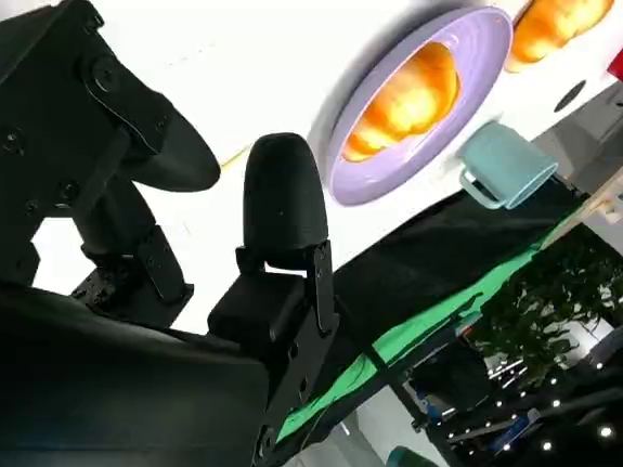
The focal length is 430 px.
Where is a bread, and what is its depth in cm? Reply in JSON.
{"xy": [558, 26], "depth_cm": 36.6}
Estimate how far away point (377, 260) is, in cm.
101.3
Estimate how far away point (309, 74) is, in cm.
27.4
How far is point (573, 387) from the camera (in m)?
4.684
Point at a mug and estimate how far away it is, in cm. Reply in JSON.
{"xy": [504, 163], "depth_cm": 52.0}
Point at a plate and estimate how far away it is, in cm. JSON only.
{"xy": [363, 179], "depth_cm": 41.9}
